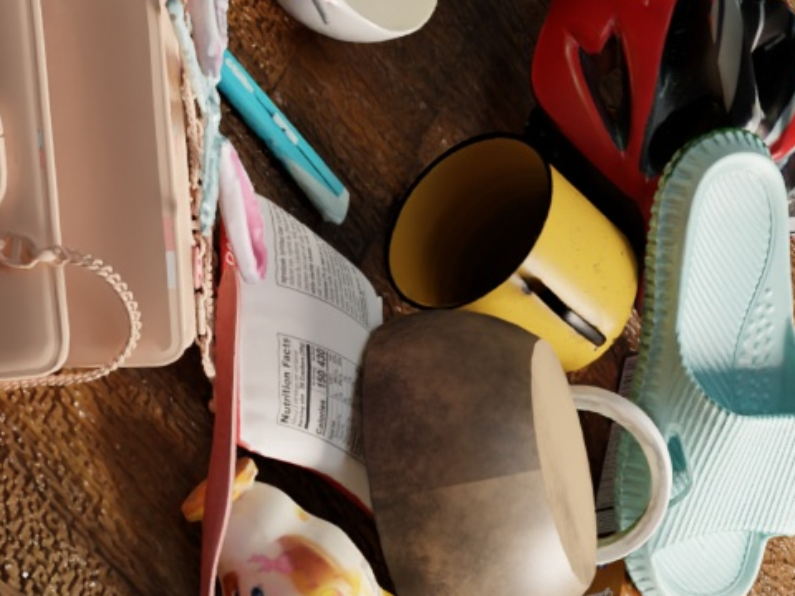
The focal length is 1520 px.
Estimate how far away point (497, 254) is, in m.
0.728
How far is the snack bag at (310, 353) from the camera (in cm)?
68.6
